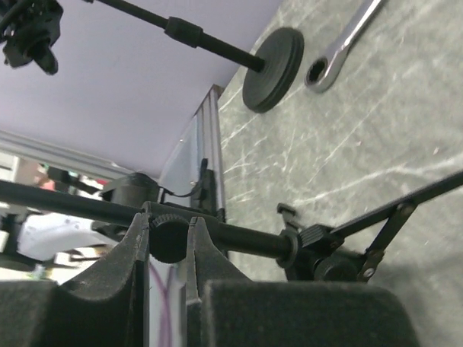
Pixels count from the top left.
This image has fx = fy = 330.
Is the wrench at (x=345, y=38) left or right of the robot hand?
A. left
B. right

B

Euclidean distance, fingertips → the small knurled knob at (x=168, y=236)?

1.0 centimetres

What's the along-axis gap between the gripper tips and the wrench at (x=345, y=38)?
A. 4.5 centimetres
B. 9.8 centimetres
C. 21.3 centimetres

C

